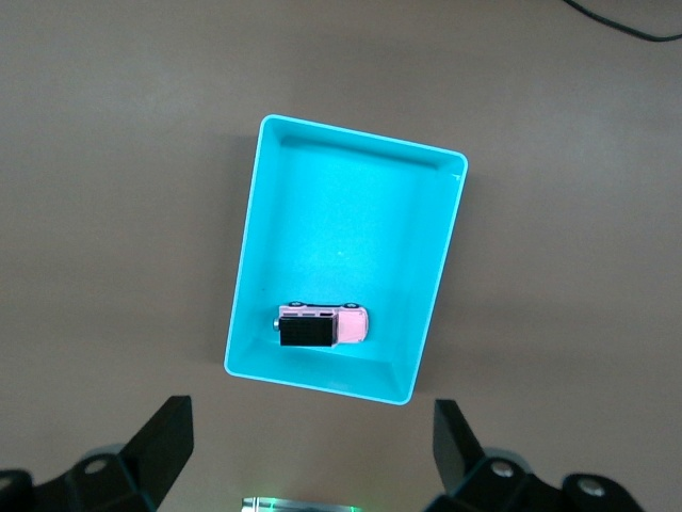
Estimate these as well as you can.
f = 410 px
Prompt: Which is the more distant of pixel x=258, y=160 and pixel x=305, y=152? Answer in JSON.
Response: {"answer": "pixel x=305, y=152"}

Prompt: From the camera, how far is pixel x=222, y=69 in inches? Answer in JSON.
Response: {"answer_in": 20.6}

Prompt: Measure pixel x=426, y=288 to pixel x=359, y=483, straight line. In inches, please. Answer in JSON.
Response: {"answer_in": 13.4}

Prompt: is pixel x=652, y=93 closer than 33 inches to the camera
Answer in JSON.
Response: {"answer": true}

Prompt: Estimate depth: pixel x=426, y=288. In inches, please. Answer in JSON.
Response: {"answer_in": 18.9}

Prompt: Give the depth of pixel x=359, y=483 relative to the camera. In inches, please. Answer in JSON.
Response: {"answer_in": 24.2}

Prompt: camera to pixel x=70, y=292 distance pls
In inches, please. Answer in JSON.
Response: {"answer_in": 22.5}

